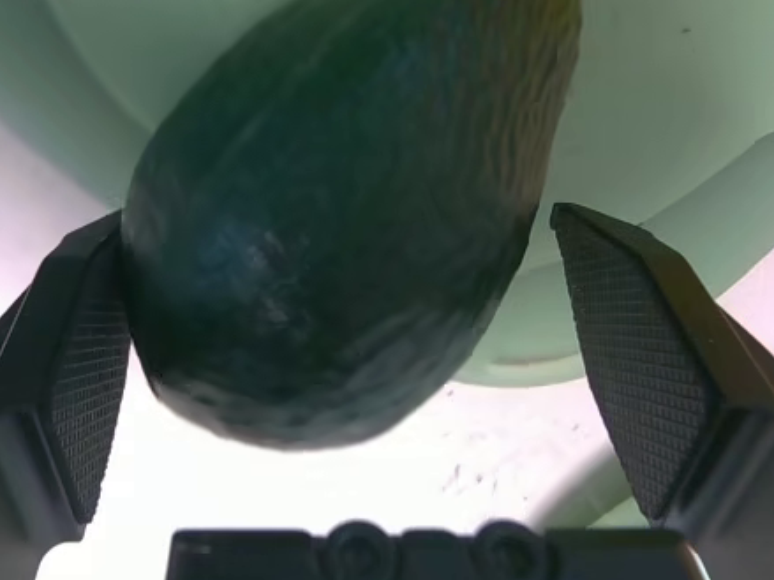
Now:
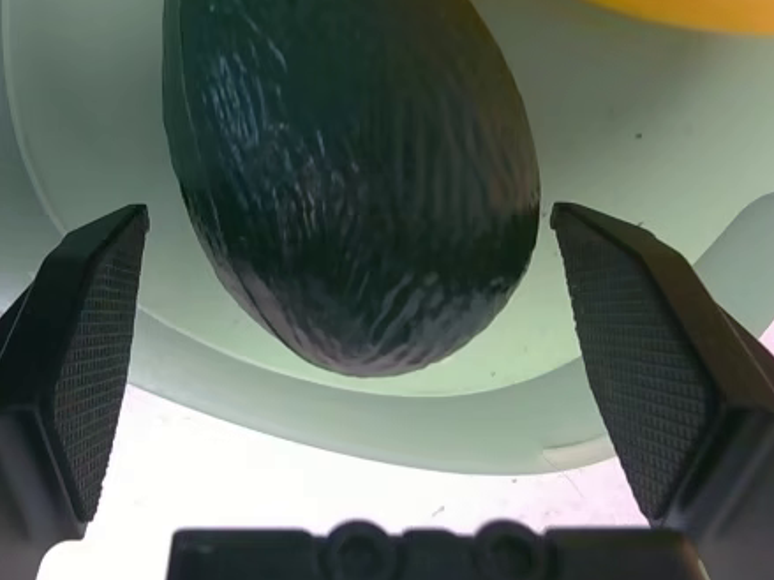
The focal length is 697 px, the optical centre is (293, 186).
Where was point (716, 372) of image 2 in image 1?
on the gripper
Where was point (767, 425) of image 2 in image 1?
on the gripper
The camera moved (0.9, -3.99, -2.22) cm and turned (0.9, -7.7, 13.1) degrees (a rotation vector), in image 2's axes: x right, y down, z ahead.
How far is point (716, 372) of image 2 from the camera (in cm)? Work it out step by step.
Match in image 1: it moves with the camera, so can't triangulate
Estimated depth ≈ 7.6 cm
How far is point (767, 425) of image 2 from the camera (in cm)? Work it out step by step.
Match in image 1: it moves with the camera, so can't triangulate
Estimated depth ≈ 7.1 cm
